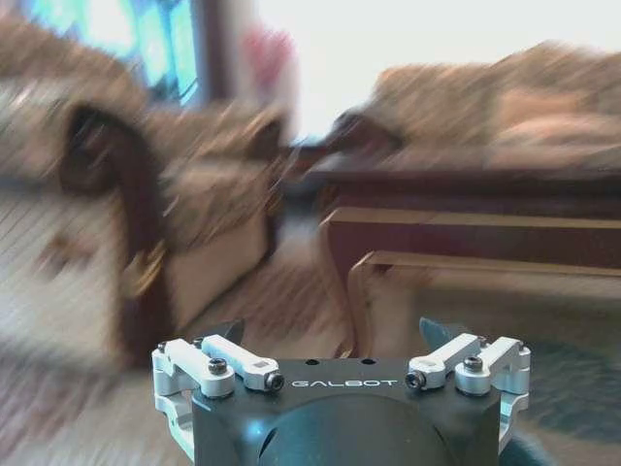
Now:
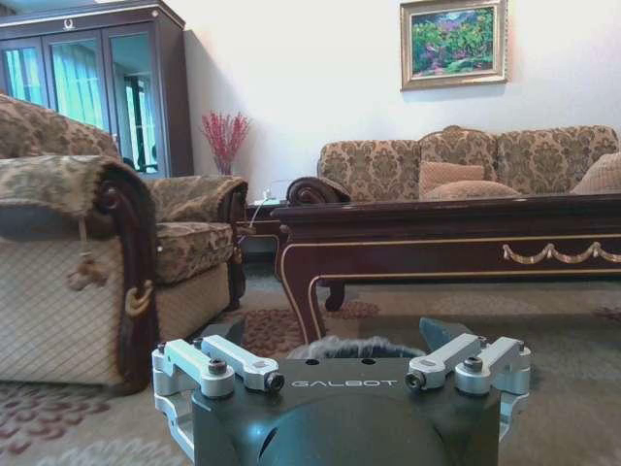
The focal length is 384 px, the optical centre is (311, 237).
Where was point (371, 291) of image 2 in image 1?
hidden
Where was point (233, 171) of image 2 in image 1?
[272, 98]
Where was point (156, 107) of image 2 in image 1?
[187, 20]
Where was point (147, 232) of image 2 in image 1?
[149, 193]
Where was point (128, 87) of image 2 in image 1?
out of view
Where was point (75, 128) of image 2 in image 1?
[82, 48]
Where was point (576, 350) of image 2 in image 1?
out of view
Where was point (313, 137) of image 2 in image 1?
[368, 57]
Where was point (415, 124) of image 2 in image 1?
[496, 40]
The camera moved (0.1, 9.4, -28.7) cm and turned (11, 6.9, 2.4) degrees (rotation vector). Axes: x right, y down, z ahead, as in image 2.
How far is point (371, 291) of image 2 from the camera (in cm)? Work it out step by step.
Same point in image 1: hidden, so can't triangulate
Depth by eye ≈ 216.3 cm
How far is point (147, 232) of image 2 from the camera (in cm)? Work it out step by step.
Same point in image 1: (149, 193)
Lens distortion: small
With the camera's turn undone = (149, 193) rotated by (-11, -6.9, -2.4) degrees = (91, 275)
Shift in x = 91 − 147 = -56 px
Pixels from centre = 91 − 311 = -220 px
Depth = (focal length × move right − pixels from centre × move ahead) ÷ shift = (384 × 0.1 − (-220) × (-28.7)) ÷ (-56) = (38.4 − 6314) ÷ (-56) = -6275.6 ÷ (-56) = 112.1 cm
